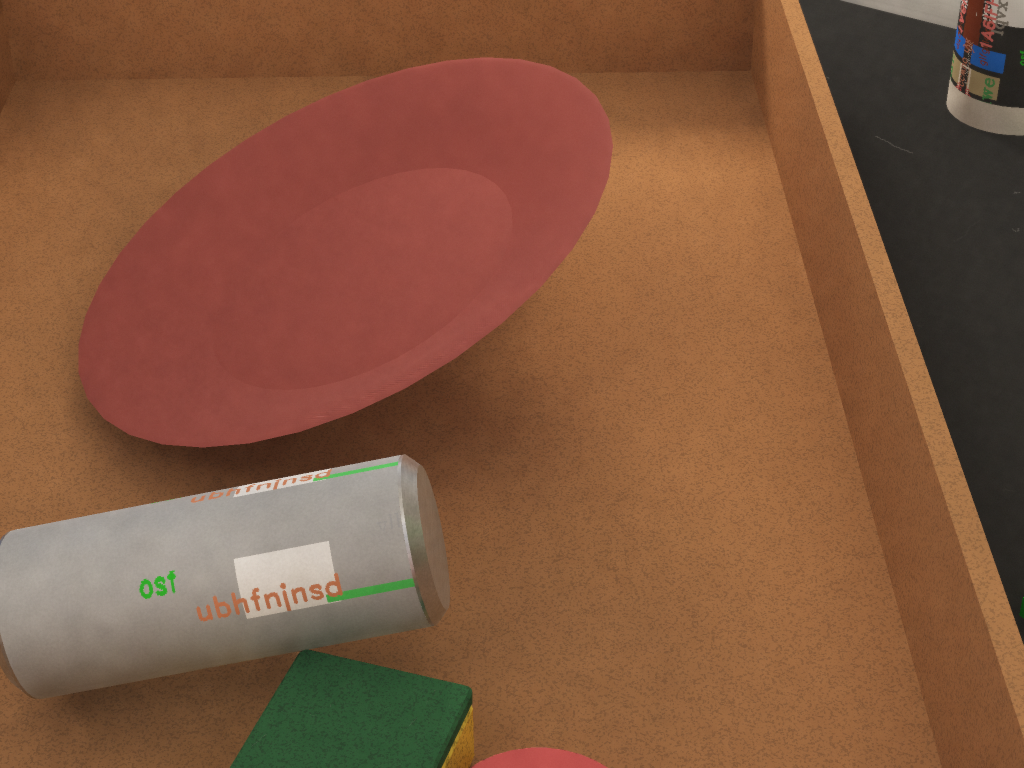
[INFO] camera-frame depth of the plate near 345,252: 28.8in.
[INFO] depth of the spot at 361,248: 28.7in.
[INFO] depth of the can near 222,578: 20.9in.
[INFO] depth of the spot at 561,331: 29.3in.
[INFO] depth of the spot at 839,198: 27.6in.
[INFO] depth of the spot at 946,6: 45.8in.
